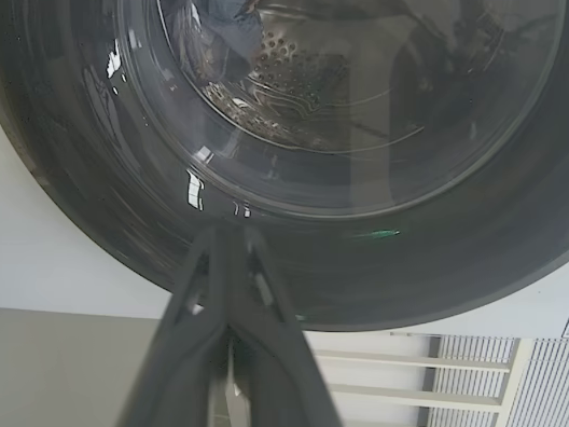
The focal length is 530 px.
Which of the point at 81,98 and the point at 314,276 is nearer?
the point at 81,98

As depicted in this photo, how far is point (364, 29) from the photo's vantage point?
36.1cm

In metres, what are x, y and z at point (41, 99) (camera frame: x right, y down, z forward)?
(-0.160, -0.074, 0.330)

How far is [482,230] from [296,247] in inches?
5.31

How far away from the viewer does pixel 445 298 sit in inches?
16.46

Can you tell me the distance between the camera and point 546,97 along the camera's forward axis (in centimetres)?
34.1

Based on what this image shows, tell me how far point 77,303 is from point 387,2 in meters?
0.407

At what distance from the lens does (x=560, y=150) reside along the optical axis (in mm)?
354

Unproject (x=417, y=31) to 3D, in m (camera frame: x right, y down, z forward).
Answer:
(0.090, -0.123, 0.352)

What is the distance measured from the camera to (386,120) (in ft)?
1.280

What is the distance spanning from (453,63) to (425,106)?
0.036 meters

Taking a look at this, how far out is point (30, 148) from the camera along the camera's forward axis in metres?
0.360

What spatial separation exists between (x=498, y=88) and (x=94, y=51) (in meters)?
0.267

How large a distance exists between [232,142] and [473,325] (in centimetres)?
26.9

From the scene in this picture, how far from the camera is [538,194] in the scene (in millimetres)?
373

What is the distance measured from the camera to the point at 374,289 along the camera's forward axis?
16.73 inches

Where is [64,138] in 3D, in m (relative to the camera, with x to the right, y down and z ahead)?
(-0.150, -0.050, 0.346)

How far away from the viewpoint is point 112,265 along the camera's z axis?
494mm

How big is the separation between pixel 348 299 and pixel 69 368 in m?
0.611
